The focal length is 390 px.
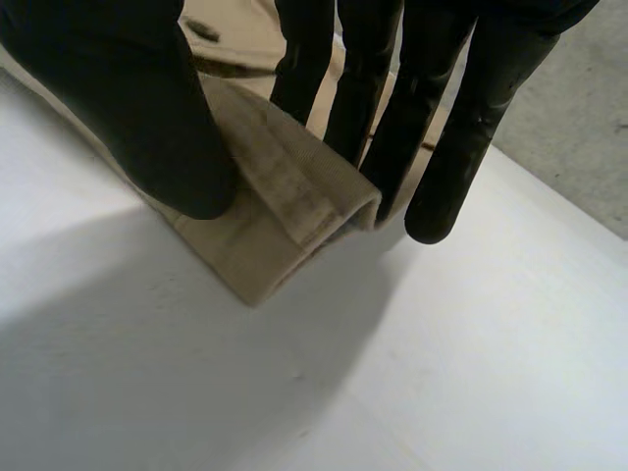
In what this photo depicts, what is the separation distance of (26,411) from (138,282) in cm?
4.0

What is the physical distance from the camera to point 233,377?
0.340 ft

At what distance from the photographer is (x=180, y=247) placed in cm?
12.5

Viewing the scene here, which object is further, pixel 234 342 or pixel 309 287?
pixel 309 287

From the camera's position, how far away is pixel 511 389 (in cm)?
15.6

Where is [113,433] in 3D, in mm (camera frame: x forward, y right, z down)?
(83, -43, 44)

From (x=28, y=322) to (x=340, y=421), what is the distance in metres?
0.084

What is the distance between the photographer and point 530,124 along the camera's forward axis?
21.13 inches

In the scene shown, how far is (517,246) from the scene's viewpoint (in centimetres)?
28.4

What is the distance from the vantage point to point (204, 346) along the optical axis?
0.106 metres

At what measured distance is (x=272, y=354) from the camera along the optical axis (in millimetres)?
114

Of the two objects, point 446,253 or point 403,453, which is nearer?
point 403,453

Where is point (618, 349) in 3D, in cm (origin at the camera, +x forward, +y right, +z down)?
(23.2, 18.7, 7.1)

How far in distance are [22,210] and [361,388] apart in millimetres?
115

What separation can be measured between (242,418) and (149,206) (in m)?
0.075

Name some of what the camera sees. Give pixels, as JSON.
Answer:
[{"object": "waistband", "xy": [264, 236]}]

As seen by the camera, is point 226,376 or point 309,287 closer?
point 226,376

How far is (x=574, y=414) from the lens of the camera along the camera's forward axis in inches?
6.46
